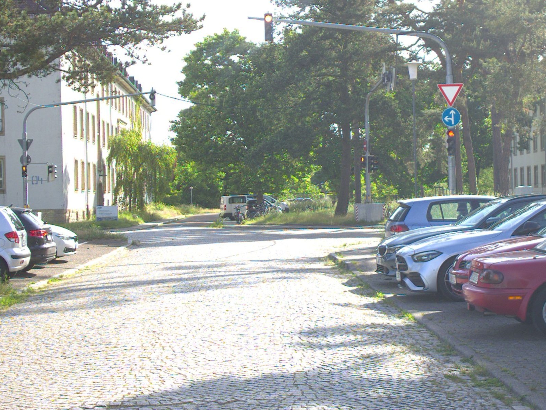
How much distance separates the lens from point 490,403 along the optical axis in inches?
356

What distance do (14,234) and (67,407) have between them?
13225mm

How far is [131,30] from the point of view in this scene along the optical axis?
42.6 metres

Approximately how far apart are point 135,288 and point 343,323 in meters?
6.61

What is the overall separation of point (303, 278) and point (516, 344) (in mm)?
9794

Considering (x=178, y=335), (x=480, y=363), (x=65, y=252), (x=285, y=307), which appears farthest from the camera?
(x=65, y=252)

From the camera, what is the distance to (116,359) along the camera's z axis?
10969 millimetres

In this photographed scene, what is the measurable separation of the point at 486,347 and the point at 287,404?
3.84 metres

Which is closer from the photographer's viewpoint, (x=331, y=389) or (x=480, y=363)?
(x=331, y=389)

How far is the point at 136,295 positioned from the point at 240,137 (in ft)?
193

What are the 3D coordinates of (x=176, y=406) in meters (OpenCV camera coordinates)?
(-0.70, 1.46, 8.56)

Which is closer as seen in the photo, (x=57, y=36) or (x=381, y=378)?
(x=381, y=378)

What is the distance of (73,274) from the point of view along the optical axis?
24.7 metres

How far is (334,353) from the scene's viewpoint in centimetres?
1157

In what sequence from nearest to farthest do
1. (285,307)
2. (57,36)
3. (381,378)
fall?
1. (381,378)
2. (285,307)
3. (57,36)

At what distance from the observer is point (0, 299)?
1823 centimetres

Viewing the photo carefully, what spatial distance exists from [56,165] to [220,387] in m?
62.0

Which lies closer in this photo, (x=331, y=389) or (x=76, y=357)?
(x=331, y=389)

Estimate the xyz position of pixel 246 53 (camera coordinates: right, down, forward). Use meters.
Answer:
(-1.79, -10.32, 79.93)

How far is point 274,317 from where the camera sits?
579 inches

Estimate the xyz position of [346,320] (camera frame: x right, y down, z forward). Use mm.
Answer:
(925, 1429, 14612)

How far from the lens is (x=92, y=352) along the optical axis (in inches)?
455

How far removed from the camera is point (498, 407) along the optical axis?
349 inches
